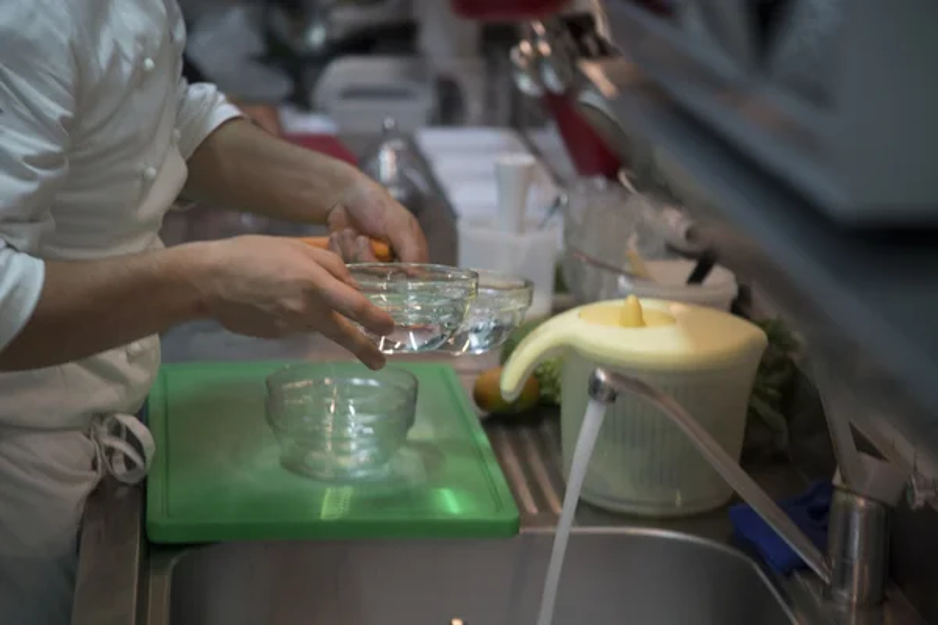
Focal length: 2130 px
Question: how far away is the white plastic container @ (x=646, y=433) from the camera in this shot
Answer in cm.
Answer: Depth: 189 centimetres.

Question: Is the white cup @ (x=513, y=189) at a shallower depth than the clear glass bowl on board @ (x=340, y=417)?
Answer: no

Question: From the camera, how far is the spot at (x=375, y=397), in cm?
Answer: I'd say 205 centimetres.

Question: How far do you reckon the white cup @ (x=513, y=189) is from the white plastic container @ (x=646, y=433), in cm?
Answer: Somewhere around 56 centimetres.

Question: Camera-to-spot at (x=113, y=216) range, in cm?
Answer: I'd say 186 centimetres.

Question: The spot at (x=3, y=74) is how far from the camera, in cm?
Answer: Roughly 168 centimetres.

